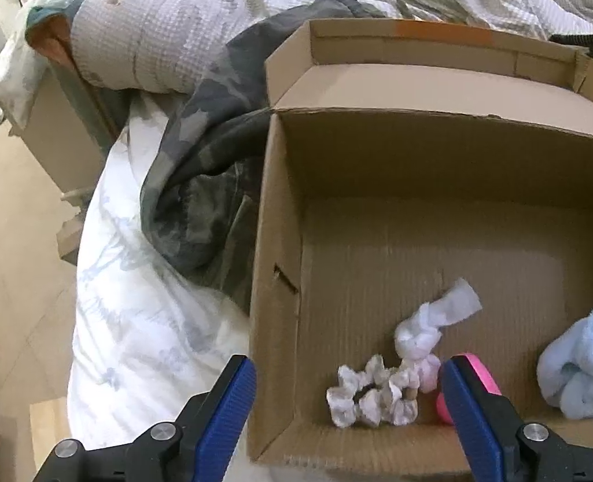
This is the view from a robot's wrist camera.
Q1. In this photo, does the dark camouflage garment at (203, 197) lie less than 40 centimeters from the point the shot was taken from?
A1. Yes.

Q2. I'd like the distance from the camera to the knotted white sock. Use a full sentence.
A2. Measured from the camera, the knotted white sock is 21.5 centimeters away.

Q3. white scrunchie visible?
A3. Yes.

Q4. What's the camera depth reading for the spot at pixel (184, 372)? Use a full sentence.
A4. The range from the camera to the spot at pixel (184, 372) is 24.5 centimeters.

